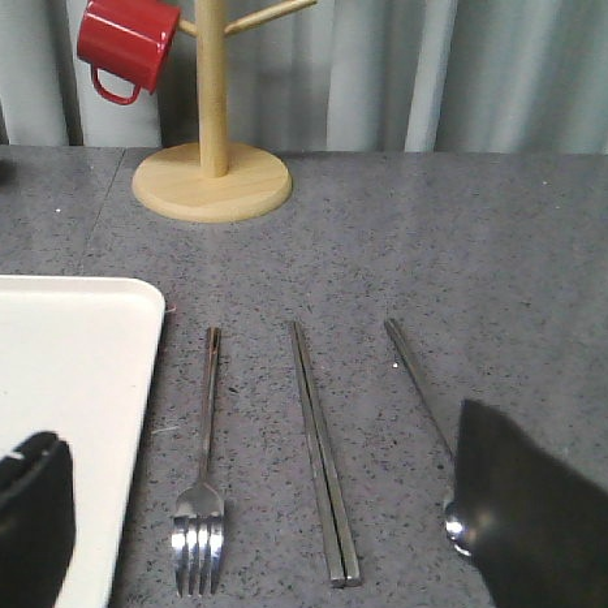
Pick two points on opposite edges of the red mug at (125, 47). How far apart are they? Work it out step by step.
True size ≈ 6.9 cm
Endpoints: (80, 32), (164, 60)
Apparent size = sqrt((164 - 80)^2 + (60 - 32)^2) = 89 px
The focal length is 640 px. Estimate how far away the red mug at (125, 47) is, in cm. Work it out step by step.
Distance = focal length * true size / apparent size = 640 * 6.9 / 89 = 49.6 cm
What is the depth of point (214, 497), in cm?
31.1
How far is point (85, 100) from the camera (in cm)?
66.7
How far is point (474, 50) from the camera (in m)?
0.645
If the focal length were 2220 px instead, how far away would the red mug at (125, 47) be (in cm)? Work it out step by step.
Distance = focal length * true size / apparent size = 2220 * 6.9 / 89 = 172.1 cm
